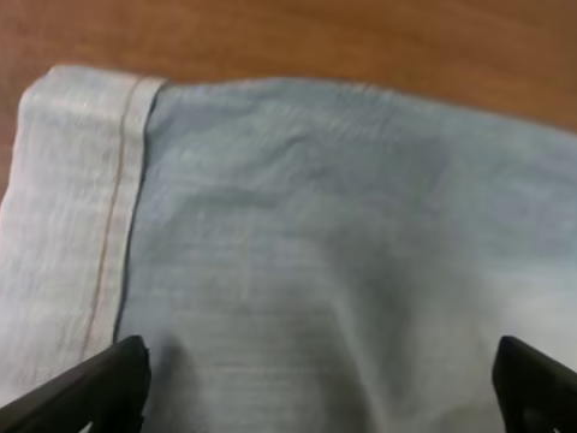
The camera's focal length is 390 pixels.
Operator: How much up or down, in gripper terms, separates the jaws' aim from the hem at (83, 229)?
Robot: Up: 1.4 cm
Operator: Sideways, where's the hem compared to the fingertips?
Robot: Left: 7.7 cm
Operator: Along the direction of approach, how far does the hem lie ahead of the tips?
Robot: ~3.9 cm
